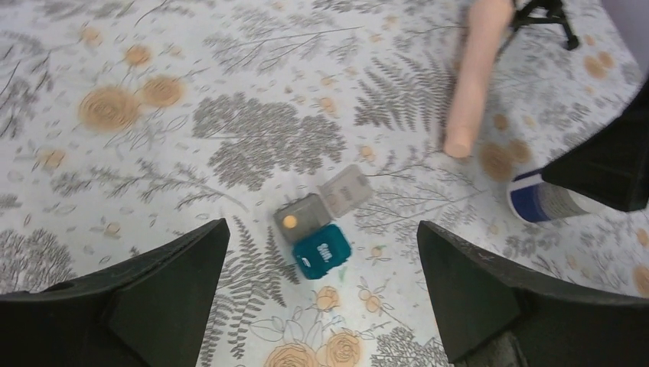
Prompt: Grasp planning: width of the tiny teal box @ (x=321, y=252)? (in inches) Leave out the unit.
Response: 1.1

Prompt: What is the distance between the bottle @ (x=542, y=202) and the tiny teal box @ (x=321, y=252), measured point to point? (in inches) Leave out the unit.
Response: 8.5

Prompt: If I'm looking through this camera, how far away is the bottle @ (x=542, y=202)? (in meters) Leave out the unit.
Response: 0.301

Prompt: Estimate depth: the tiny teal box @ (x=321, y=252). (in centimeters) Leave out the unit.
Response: 23.9

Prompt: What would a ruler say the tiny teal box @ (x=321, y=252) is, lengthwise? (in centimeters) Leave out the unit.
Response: 4.0

